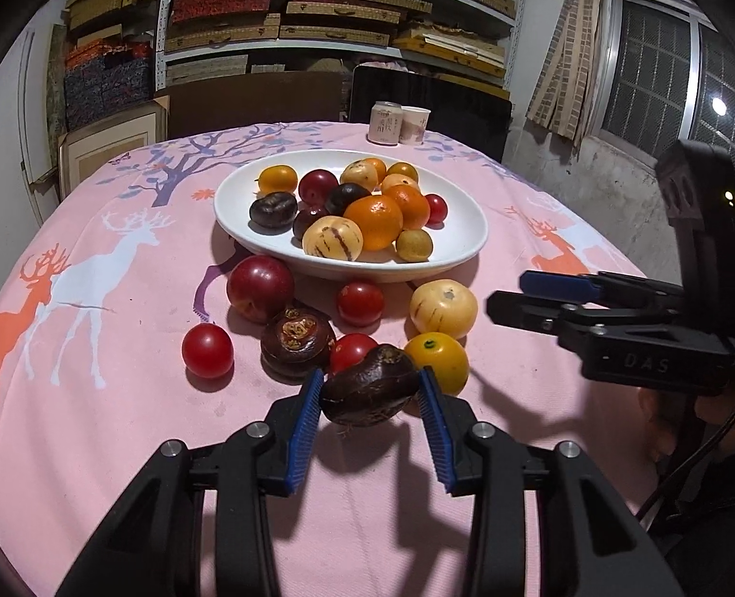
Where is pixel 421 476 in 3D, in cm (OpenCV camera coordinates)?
(2.5, 8.3, 11.8)

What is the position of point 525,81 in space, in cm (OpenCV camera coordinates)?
(95.4, -132.1, 123.6)

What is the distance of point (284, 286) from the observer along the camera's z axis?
16.5cm

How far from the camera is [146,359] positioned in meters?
0.139

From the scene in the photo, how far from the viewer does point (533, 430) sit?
137 mm

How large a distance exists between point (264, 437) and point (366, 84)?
144.9cm

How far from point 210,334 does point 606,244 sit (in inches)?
20.06

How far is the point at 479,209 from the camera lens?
0.894 feet

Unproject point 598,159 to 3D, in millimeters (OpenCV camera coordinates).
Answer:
(1167, -711, 1027)

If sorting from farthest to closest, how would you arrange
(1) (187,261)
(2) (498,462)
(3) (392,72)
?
(3) (392,72) > (1) (187,261) > (2) (498,462)

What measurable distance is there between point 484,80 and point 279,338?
6.215 ft

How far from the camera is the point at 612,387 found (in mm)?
162

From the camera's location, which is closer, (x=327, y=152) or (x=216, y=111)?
(x=327, y=152)

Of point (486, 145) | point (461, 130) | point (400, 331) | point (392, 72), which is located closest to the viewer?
point (400, 331)

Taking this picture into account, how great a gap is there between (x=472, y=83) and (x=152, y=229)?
1.719 metres

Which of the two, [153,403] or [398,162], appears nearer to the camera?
[153,403]

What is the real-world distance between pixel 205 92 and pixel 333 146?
3.339 ft

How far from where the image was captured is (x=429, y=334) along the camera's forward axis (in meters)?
0.145

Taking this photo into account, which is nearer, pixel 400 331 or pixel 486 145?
pixel 400 331

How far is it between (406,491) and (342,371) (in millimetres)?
67

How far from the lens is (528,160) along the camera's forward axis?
4.801 feet

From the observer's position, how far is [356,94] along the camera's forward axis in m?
1.121

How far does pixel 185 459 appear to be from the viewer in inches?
2.37
